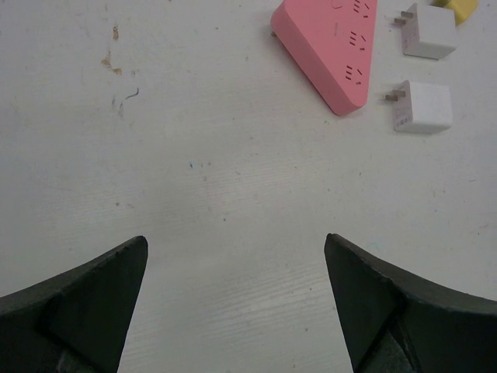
Measuring distance in pixels from the image's bottom edge, which of the pink charger @ (327, 34) or the white charger @ (422, 104) is closer? the white charger
A speaker who always confuses left and right asks for 'the left one' of the pink charger @ (327, 34) and the white charger @ (422, 104) in this picture. Which do they actually want, the pink charger @ (327, 34) or the white charger @ (422, 104)? the white charger
With a horizontal ruler's zero at the left edge of the photo, which has the smaller reading, the pink charger @ (327, 34) or the white charger @ (422, 104)? the pink charger
